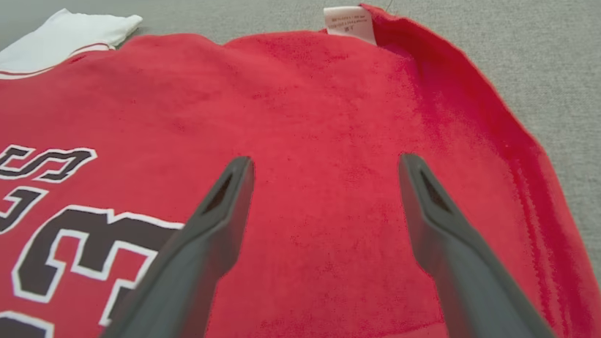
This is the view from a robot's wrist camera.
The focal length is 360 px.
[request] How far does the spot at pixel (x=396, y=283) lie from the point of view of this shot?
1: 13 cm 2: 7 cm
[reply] 1
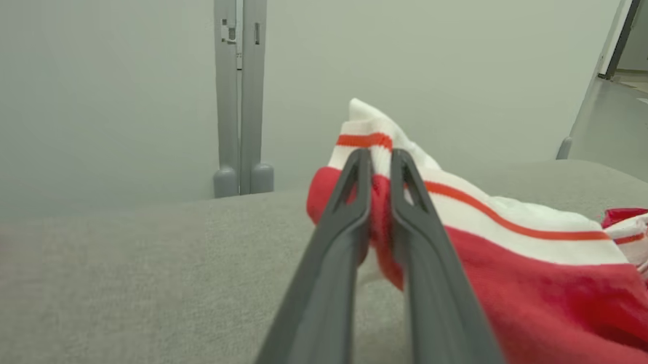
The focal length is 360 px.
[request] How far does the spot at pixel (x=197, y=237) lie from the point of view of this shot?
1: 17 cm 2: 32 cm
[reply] 2
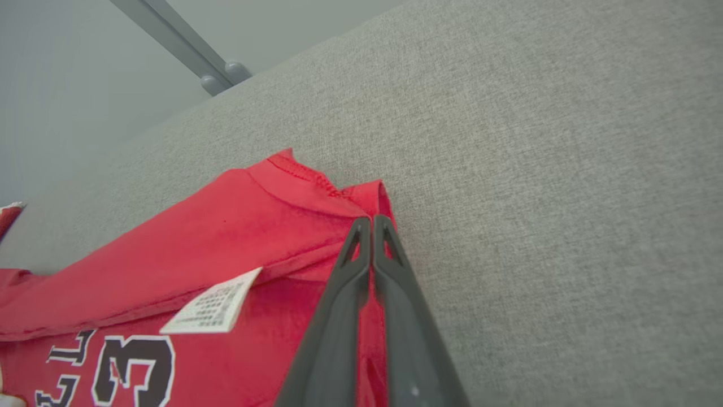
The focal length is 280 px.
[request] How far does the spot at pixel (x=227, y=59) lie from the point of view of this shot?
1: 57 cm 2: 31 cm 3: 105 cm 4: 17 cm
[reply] 1
